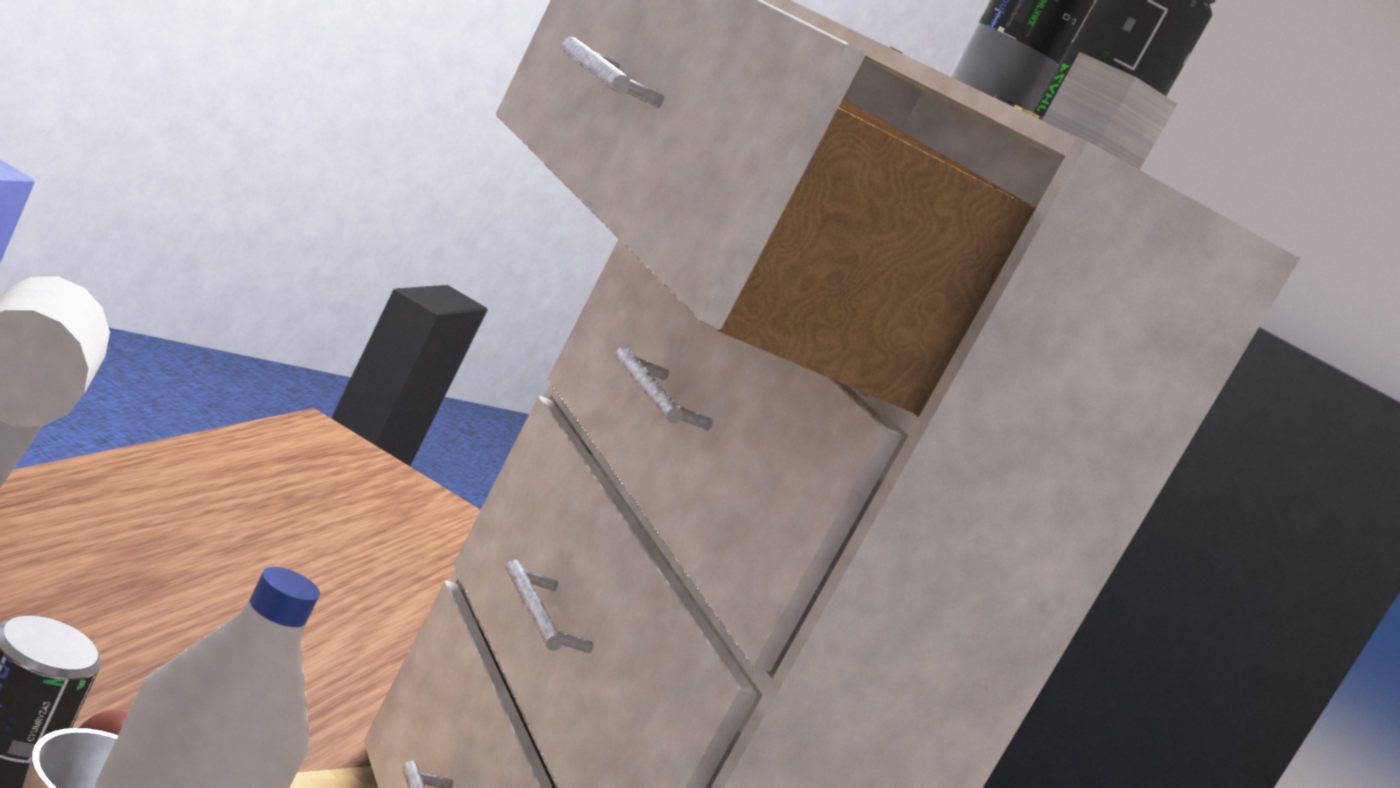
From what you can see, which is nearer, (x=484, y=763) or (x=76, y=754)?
(x=76, y=754)

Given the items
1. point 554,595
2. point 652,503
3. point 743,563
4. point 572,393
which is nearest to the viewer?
point 743,563

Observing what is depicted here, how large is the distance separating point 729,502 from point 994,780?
3169 millimetres

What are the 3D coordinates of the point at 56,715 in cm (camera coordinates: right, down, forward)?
(-39.3, 19.6, 105.5)

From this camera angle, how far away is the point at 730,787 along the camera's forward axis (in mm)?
956

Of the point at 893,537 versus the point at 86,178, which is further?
the point at 86,178

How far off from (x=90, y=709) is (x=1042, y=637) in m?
0.70

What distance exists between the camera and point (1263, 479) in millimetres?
3798

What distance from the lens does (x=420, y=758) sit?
4.186 feet

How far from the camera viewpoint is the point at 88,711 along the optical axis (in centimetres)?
125.1

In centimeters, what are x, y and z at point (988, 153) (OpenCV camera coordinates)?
(20.6, -17.2, 123.3)

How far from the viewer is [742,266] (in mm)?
851

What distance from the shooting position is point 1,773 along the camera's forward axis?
3.455ft

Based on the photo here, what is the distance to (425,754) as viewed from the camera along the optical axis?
127.1cm

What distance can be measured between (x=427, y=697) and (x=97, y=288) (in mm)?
3277

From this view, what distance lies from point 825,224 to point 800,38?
0.10 m

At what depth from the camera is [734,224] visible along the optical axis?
33.83 inches
